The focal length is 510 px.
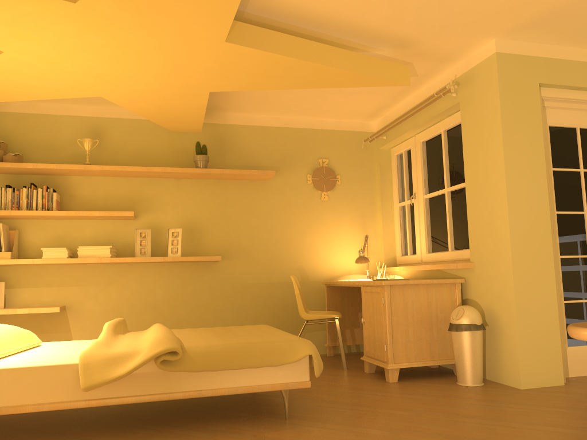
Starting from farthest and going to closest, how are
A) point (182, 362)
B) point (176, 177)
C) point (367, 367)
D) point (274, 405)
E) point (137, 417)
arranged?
point (176, 177) → point (367, 367) → point (274, 405) → point (137, 417) → point (182, 362)

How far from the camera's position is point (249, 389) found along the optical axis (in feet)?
8.71

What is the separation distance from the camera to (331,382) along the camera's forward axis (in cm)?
369

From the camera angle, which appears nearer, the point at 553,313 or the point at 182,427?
the point at 182,427

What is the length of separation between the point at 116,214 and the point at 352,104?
7.86 ft

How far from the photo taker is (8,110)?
4.53 m

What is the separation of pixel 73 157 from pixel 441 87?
3.30 m

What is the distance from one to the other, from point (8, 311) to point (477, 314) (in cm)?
360

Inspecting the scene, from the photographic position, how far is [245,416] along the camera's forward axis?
2.84 metres

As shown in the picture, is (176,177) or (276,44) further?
(176,177)

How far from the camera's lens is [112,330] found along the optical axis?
122 inches

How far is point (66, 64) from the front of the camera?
3.24 metres

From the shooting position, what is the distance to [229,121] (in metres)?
5.06

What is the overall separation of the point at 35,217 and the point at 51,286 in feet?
2.01

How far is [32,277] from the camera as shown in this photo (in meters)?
4.42

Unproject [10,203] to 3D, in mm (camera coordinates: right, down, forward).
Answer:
(-2358, -136, 4238)

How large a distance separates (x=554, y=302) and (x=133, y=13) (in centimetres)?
318

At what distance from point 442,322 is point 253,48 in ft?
7.82

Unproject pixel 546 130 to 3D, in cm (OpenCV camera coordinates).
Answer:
(191, -68, 384)

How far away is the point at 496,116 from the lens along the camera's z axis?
11.7ft

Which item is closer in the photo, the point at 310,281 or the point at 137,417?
the point at 137,417

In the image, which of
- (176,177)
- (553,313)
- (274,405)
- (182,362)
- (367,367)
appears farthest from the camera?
(176,177)

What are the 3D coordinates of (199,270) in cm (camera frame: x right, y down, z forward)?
(-89, 48, 481)
